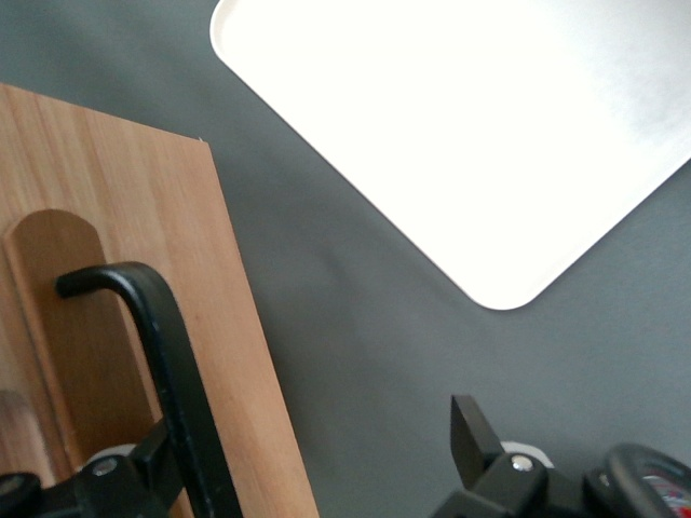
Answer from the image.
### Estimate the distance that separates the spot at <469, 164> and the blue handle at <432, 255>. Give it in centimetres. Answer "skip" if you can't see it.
skip

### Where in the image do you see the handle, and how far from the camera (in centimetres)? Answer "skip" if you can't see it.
<173, 356>, 11.1 cm

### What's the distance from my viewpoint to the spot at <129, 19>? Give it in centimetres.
I'd estimate 41.9 cm.

